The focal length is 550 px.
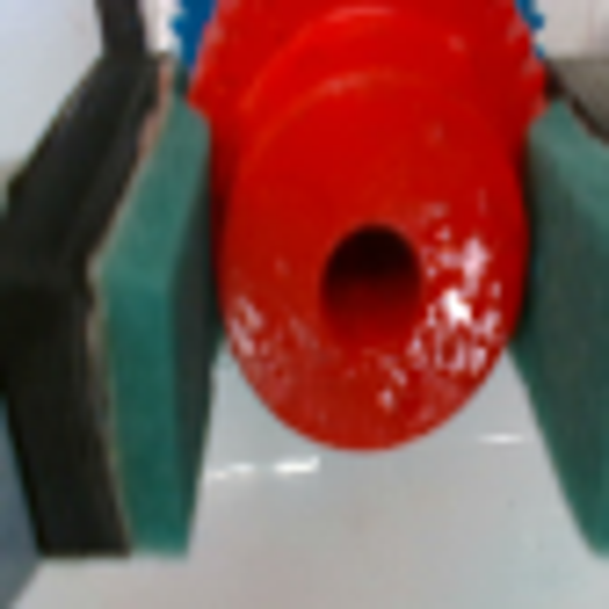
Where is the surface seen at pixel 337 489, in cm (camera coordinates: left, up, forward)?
(-2.1, -13.4, 38.8)

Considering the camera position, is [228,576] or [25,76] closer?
[25,76]

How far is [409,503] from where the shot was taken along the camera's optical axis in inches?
15.61

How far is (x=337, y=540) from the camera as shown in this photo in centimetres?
40.9

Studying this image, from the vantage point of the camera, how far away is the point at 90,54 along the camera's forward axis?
287mm

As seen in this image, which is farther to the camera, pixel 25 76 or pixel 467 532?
pixel 467 532

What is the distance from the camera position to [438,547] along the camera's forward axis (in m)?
0.41

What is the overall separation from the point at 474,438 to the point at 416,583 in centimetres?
14.6

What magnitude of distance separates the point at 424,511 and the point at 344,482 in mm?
71

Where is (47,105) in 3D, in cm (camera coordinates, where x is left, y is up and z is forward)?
(15.3, 11.8, 29.4)

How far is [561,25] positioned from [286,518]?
36.8 centimetres

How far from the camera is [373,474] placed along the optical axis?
385mm

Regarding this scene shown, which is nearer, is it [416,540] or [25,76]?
[25,76]

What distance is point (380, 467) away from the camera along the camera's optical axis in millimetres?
385

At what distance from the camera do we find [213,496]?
0.39 m

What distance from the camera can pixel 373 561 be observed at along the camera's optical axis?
1.367ft

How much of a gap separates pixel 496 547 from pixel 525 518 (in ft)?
0.11

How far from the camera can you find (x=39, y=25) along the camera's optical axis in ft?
0.93

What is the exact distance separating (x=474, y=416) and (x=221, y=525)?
20.8cm

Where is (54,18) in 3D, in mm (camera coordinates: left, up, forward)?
(147, 167, 283)

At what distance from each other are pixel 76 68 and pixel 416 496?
36.8cm
